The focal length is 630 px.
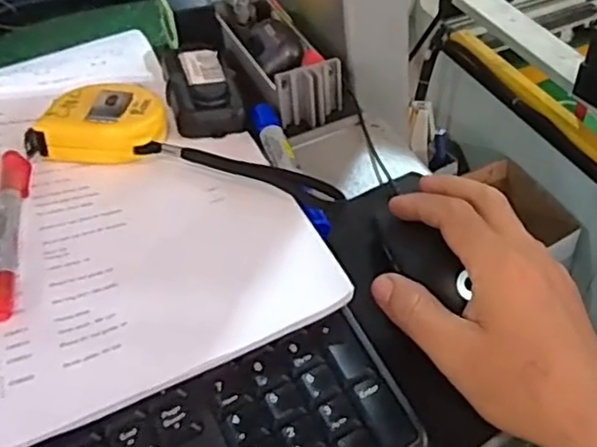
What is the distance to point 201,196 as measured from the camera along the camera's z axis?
16.98 inches

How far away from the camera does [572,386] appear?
11.36 inches

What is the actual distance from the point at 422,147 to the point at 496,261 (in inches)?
16.16

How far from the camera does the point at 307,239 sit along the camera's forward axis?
380 mm

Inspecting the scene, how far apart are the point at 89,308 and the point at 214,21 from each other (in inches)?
11.06

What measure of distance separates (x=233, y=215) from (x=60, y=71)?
0.806 ft

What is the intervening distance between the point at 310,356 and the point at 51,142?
22.8cm

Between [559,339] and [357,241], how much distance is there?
0.150 m

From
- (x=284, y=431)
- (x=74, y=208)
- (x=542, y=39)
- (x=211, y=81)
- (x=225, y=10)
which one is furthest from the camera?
(x=542, y=39)

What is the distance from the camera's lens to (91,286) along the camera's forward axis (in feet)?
1.255

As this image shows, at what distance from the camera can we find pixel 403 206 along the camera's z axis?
374mm

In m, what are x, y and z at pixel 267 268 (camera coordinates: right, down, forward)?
(-0.013, 0.023, 0.373)

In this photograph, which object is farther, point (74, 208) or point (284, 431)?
point (74, 208)

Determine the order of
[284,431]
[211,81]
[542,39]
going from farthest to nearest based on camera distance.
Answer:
1. [542,39]
2. [211,81]
3. [284,431]

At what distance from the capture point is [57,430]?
0.326 meters

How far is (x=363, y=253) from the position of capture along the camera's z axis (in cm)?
40.6

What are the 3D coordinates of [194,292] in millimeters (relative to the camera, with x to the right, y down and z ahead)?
(-51, 35, 372)

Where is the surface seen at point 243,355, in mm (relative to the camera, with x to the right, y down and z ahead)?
(-23, 64, 346)

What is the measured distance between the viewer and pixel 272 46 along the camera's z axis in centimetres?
53.2

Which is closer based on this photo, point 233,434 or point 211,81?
point 233,434

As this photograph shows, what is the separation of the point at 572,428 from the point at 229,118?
1.031 ft

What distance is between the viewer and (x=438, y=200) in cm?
34.9

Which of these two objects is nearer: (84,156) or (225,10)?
(84,156)
